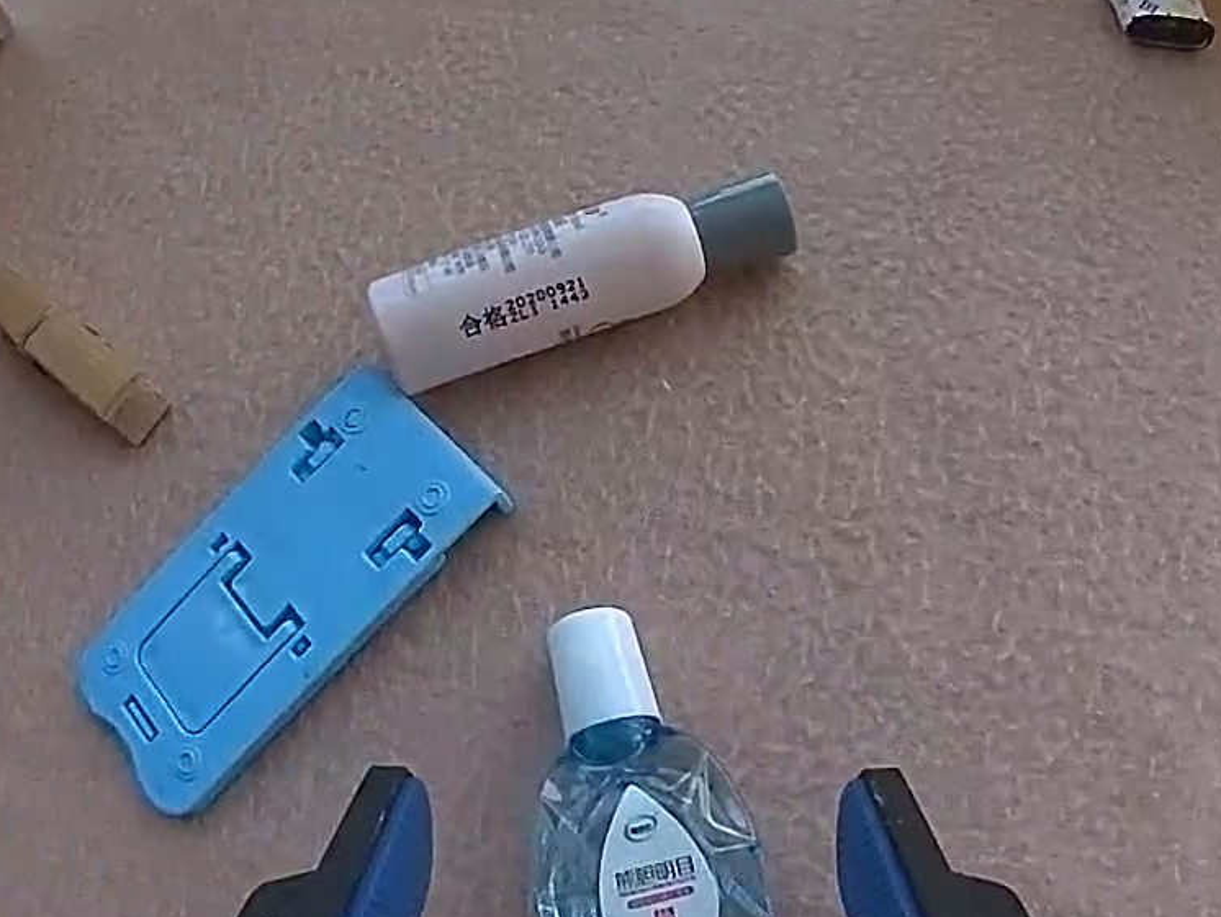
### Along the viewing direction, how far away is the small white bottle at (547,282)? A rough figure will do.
0.16 m

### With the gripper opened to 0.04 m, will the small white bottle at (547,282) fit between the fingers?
yep

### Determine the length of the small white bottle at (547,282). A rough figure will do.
0.07 m

